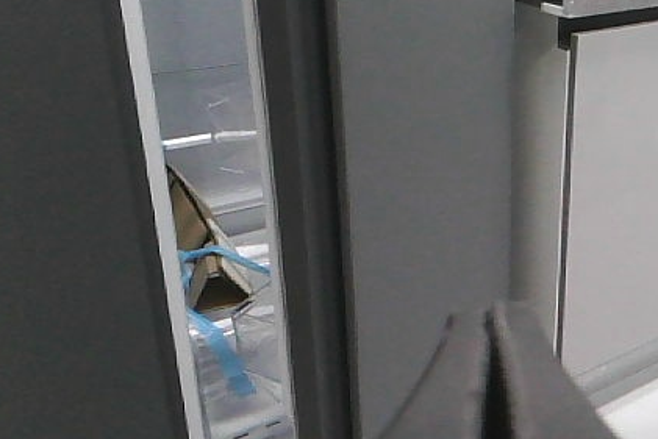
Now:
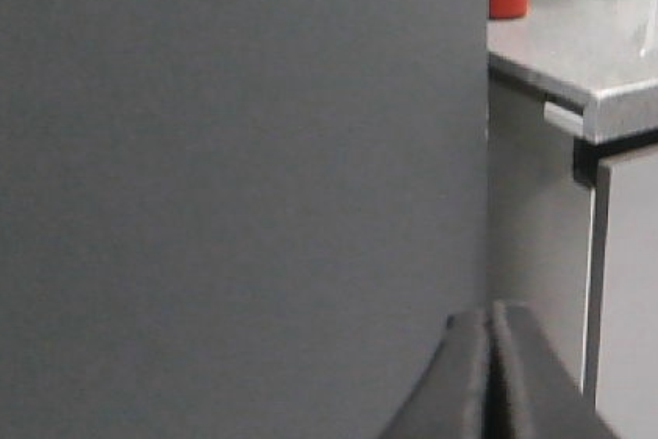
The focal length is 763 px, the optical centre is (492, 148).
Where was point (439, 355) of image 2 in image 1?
on the gripper
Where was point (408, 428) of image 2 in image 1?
on the gripper
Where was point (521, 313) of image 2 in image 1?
on the gripper
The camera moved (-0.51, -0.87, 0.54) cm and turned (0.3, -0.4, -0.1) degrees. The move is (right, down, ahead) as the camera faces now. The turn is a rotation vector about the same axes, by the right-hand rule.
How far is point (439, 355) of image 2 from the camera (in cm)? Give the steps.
Same point in image 1: it moves with the camera, so can't triangulate
Depth by eye ≈ 9.7 cm
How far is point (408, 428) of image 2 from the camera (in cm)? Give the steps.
Same point in image 1: it moves with the camera, so can't triangulate
Depth by eye ≈ 8.0 cm
